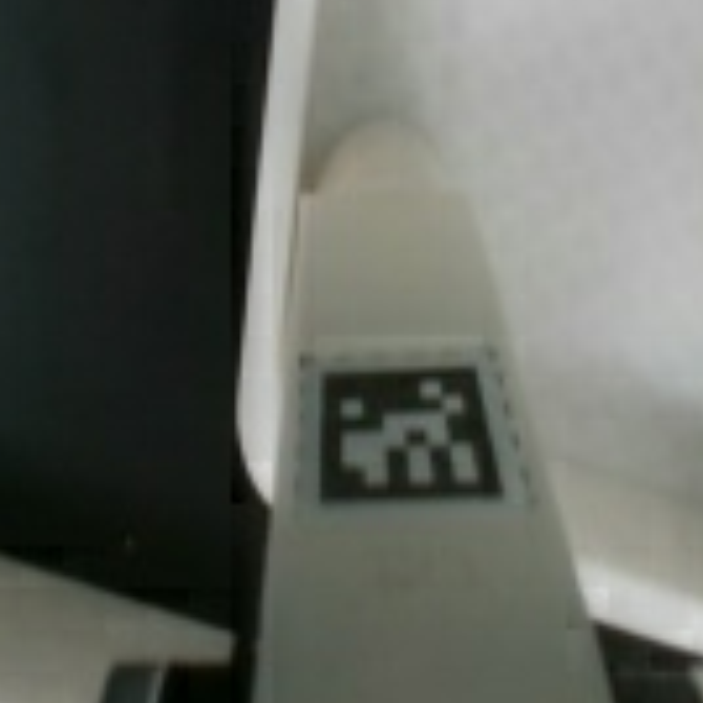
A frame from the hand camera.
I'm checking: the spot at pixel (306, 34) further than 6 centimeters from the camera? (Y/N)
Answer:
Y
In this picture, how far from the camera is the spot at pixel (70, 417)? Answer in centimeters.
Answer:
18.9 centimeters
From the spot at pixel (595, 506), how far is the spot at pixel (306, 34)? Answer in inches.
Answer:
3.6 inches
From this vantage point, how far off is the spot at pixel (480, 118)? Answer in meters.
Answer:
0.170 meters
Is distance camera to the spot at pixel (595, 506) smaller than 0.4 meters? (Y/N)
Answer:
Y
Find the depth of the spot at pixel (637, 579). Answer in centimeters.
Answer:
14.3 centimeters
